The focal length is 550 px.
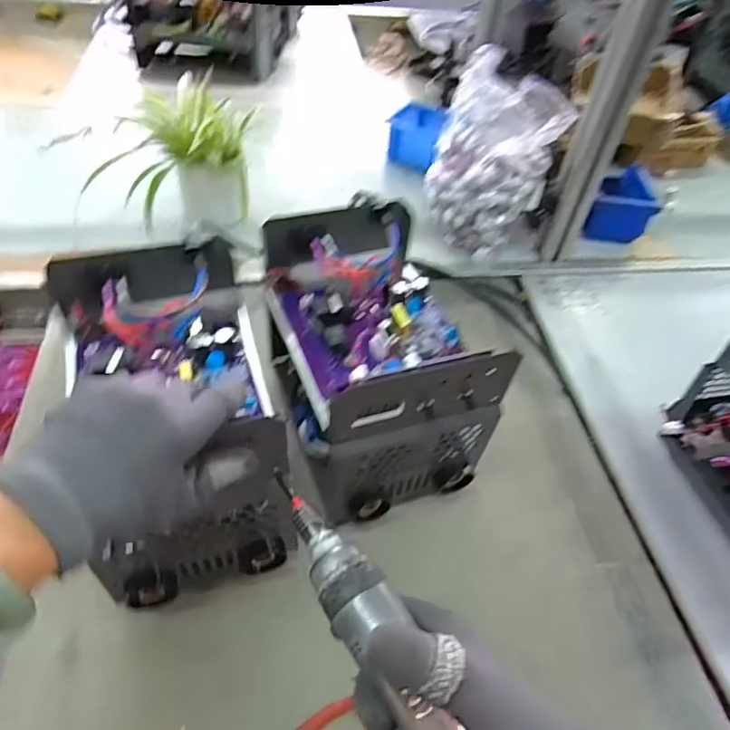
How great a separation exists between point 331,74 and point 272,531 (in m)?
1.18

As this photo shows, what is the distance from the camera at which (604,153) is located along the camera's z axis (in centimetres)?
67.7

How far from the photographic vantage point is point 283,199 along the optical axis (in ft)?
3.13

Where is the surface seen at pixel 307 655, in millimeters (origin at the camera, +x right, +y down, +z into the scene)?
(-46, 231, 438)

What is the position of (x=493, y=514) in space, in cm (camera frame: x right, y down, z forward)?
(12.4, 14.5, 53.1)

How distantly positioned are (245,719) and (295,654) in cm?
5.5

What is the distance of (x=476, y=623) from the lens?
0.48 m

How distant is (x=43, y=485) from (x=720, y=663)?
20.85 inches

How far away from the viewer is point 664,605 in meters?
0.49

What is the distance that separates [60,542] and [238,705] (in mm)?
222

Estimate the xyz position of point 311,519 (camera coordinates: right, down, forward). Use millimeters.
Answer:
(-35, 102, 362)

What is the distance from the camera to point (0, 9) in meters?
1.37

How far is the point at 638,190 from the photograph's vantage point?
84.8 cm

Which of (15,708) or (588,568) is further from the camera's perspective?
(588,568)

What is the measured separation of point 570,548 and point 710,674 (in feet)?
0.47

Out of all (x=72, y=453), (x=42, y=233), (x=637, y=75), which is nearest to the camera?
(x=72, y=453)

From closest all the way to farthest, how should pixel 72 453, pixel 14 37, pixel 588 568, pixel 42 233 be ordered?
1. pixel 72 453
2. pixel 588 568
3. pixel 42 233
4. pixel 14 37

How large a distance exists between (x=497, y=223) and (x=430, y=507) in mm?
408

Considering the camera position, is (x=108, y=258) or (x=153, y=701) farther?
(x=108, y=258)

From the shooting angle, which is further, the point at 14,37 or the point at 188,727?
the point at 14,37

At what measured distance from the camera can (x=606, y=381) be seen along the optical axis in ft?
2.21

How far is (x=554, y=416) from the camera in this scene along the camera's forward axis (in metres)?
0.62

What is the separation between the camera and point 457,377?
41.4cm
